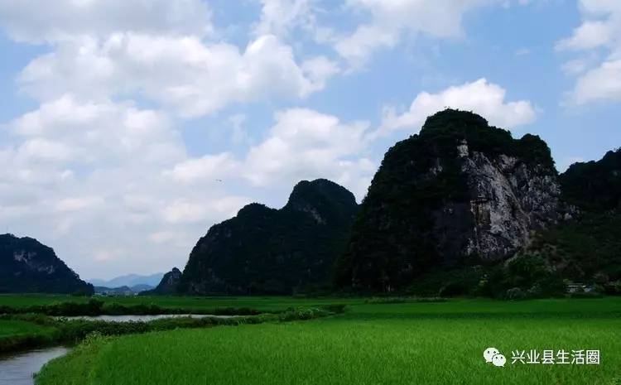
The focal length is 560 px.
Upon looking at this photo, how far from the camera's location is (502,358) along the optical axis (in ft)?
44.3

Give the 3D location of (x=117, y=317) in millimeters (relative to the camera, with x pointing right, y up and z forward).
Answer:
(-15475, -10050, 44656)

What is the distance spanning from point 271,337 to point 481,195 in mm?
65188

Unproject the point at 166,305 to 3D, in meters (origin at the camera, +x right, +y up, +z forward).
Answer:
(-15.28, -11.91, 58.75)

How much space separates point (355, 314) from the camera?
3547cm

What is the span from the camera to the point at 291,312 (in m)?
36.7

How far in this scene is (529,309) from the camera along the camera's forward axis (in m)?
32.7

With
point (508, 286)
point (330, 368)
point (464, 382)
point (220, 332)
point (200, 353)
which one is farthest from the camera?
point (508, 286)

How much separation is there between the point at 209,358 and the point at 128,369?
2.11 m

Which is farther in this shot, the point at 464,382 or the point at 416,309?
the point at 416,309

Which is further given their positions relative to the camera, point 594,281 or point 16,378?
point 594,281

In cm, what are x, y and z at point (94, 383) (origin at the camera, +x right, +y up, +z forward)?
(-468, -415, 1206)

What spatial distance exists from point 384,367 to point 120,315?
1550 inches

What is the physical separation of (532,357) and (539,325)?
9110 millimetres

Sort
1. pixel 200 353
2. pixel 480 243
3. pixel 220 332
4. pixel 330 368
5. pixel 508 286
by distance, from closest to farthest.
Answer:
1. pixel 330 368
2. pixel 200 353
3. pixel 220 332
4. pixel 508 286
5. pixel 480 243

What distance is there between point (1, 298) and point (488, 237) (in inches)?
2453

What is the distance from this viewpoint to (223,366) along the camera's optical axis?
44.8ft

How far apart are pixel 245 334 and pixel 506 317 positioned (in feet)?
46.2

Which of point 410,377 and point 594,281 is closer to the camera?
point 410,377

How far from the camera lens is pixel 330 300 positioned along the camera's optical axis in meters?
64.8

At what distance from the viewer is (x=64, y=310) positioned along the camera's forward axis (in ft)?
152

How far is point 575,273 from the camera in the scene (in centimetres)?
6638

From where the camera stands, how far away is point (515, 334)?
61.9 ft
